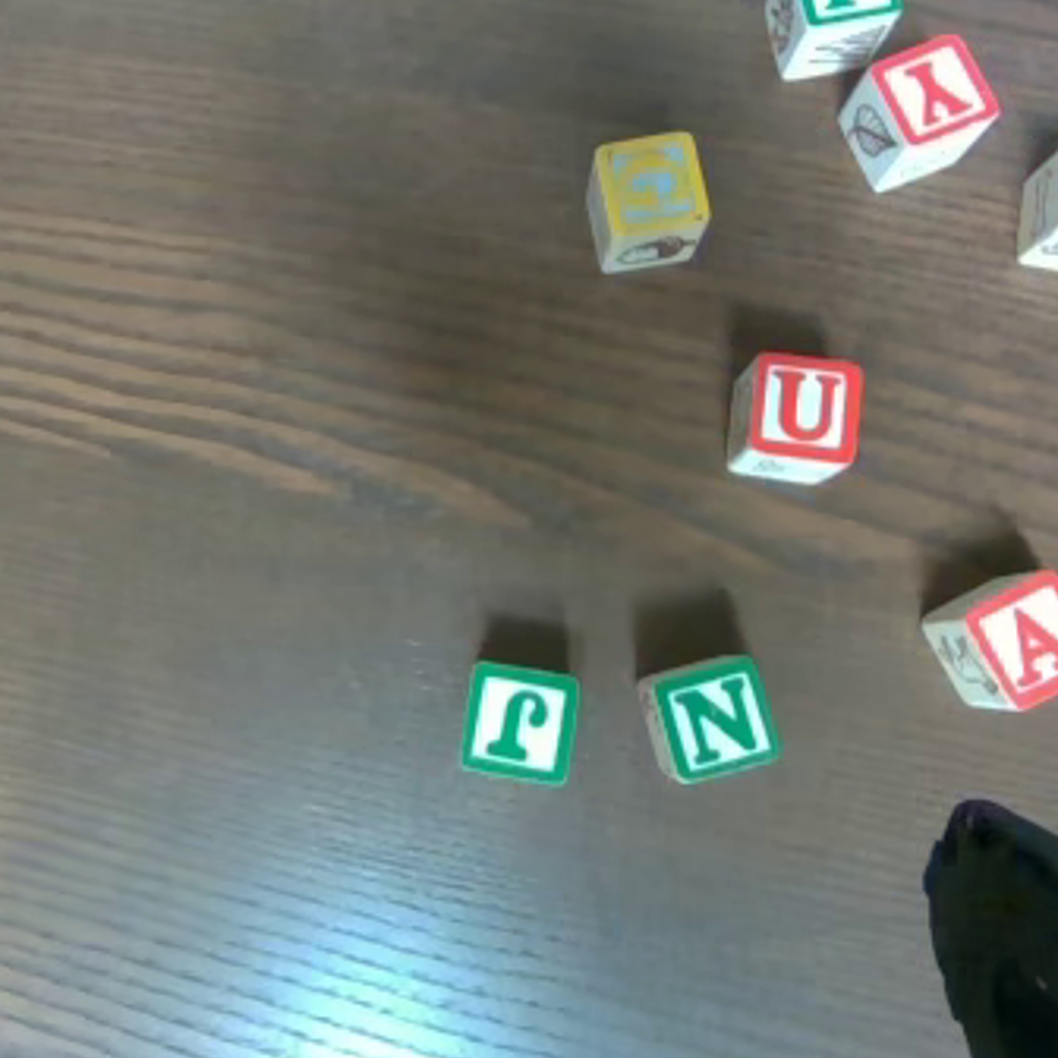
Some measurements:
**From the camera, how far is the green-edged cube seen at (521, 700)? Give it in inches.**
11.3 inches

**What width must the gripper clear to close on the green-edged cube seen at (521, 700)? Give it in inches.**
1.2 inches

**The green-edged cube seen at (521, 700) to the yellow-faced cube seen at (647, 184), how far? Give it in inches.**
6.3 inches

